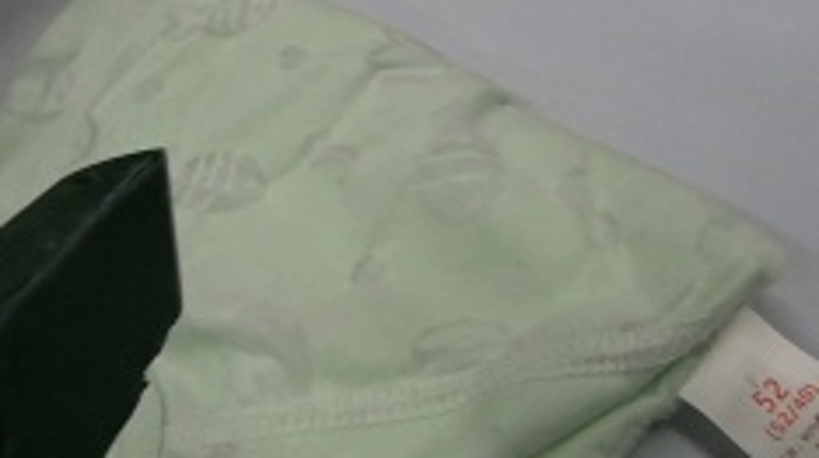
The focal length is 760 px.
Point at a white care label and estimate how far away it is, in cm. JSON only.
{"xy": [799, 417], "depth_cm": 12.3}
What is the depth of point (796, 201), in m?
0.154
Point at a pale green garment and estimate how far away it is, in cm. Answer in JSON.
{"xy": [463, 284], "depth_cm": 15.7}
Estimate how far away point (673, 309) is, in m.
0.139
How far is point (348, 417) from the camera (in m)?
0.140
